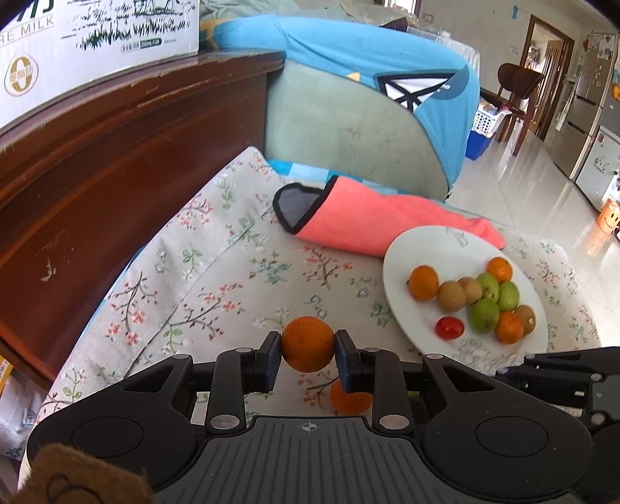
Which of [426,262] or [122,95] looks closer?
[122,95]

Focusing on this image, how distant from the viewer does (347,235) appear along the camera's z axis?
29.2cm

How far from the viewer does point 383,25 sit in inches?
53.32

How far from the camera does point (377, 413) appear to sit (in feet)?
0.211

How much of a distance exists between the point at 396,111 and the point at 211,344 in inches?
14.72

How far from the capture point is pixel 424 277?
241 mm

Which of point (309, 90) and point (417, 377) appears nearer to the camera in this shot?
point (417, 377)

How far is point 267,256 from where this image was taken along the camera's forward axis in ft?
0.942

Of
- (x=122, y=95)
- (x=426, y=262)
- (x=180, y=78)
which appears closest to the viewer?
(x=122, y=95)

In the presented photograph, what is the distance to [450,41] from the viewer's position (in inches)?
60.96

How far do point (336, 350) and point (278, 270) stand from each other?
14.9 centimetres

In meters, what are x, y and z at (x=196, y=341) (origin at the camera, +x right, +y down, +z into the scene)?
(-0.090, 0.058, 0.212)

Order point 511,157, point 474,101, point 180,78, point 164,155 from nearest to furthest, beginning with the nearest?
point 180,78, point 164,155, point 474,101, point 511,157

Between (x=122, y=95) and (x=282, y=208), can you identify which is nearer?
(x=122, y=95)

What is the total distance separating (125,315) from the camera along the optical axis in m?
0.189

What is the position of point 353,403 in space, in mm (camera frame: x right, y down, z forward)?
(28, 88, 172)

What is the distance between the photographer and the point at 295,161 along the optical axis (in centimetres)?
46.3

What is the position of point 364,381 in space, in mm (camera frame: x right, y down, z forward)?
(20, 42, 100)

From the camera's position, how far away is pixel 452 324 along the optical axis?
222mm

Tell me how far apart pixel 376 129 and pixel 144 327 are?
1.273 ft

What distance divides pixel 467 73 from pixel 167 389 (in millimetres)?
453

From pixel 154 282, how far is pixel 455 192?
1.286m

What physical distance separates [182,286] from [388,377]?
214mm
